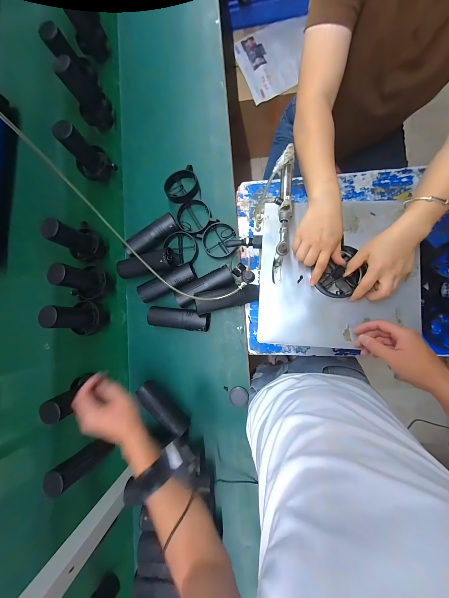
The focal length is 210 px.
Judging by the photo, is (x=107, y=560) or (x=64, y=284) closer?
(x=64, y=284)

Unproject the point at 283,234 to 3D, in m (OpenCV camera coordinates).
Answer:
(0.110, -0.120, 0.401)

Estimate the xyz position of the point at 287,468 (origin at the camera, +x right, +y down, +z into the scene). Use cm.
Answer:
(8.4, 22.5, 28.5)

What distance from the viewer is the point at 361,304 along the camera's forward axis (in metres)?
0.425

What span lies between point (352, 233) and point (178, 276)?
1.358ft

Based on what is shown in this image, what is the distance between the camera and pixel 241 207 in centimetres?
63.8

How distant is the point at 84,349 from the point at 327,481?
633mm

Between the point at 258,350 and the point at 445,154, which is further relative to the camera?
the point at 258,350

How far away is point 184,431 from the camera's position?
0.558 m

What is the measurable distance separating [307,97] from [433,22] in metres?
0.223

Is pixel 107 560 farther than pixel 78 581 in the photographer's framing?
Yes

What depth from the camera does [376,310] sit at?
16.58 inches

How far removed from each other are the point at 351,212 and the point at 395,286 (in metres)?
0.173

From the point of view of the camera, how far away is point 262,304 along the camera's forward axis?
1.507ft

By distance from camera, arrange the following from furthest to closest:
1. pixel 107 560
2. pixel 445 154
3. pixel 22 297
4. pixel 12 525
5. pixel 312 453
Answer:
pixel 12 525 > pixel 22 297 > pixel 107 560 > pixel 445 154 > pixel 312 453

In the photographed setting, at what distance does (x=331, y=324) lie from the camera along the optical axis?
428mm

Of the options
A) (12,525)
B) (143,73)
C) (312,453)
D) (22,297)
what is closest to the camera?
(312,453)

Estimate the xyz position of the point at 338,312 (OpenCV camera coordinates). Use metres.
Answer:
(0.225, 0.028, 0.425)

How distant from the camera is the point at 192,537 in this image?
32.6 cm

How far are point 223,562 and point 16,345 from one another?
1078mm

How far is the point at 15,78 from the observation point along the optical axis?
821 millimetres

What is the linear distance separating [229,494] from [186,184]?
0.881m

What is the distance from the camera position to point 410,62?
409 mm
